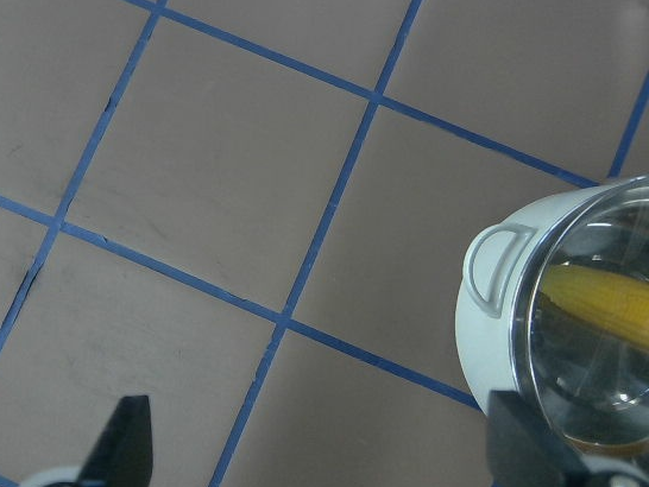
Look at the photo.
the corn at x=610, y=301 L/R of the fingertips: right
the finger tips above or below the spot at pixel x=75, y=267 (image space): below
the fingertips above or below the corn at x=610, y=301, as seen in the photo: below
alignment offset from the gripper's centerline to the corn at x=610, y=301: right: 10.1in, then down: 1.8in
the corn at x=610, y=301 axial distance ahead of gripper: 10.8in
